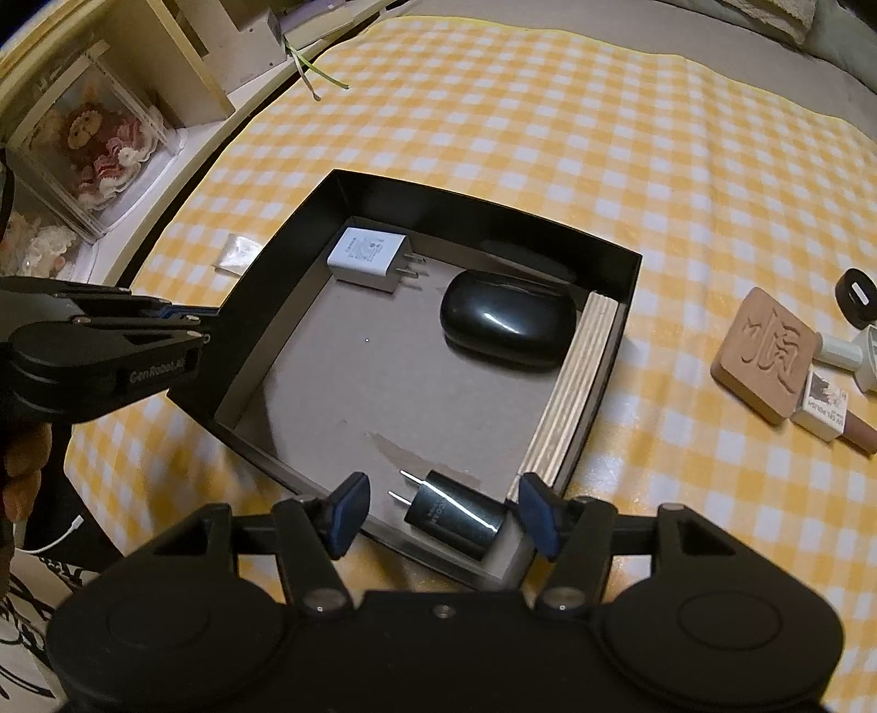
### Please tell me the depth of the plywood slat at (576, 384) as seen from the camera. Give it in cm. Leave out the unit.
20.1

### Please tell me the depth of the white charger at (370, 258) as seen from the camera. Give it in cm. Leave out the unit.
25.8

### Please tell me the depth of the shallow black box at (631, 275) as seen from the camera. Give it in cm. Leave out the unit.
19.5

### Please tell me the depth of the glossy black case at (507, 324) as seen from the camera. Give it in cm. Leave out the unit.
22.6

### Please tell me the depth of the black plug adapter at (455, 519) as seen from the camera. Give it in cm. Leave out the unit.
18.1

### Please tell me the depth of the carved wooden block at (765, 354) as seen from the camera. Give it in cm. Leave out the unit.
20.2

